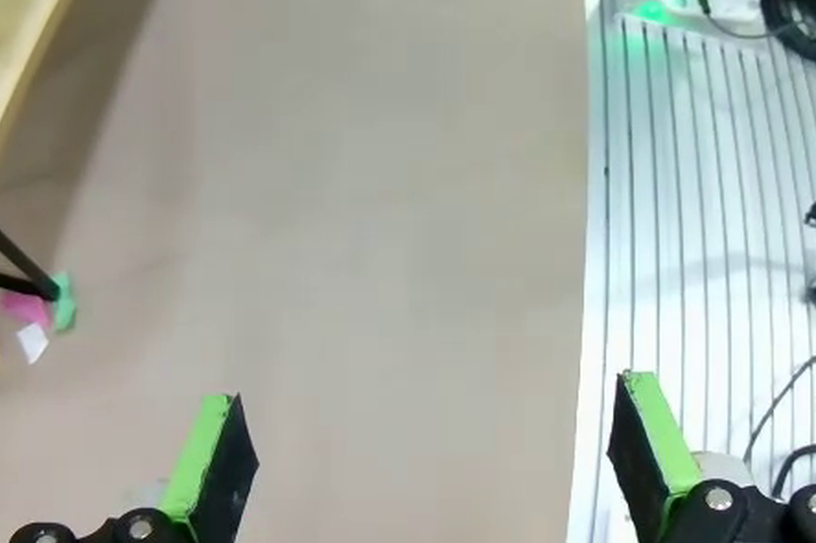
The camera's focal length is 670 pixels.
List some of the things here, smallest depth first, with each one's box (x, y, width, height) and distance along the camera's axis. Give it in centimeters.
- pink block: [0, 293, 52, 38], 45.3 cm
- green block: [52, 272, 25, 61], 45.6 cm

